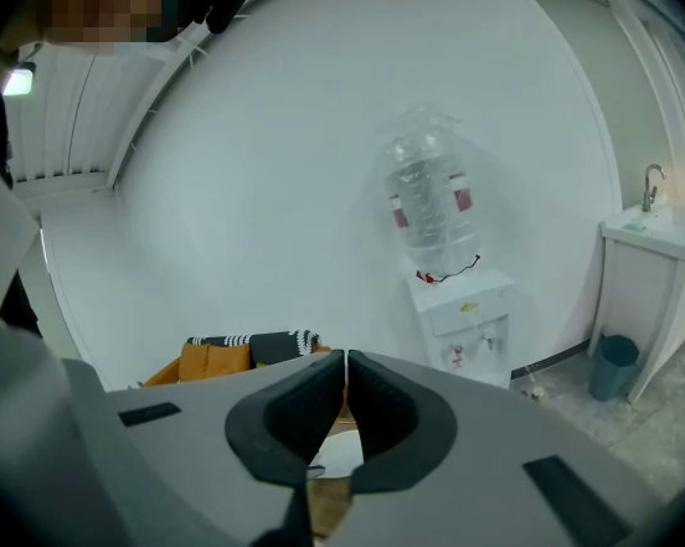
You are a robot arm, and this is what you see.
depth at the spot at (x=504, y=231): 598 mm.
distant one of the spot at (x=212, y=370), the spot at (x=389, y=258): The spot at (x=212, y=370).
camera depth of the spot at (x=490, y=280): 465 mm.
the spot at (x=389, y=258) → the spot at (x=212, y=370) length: 1433 mm.
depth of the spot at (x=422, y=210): 467 mm.
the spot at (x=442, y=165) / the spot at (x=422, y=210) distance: 131 mm.
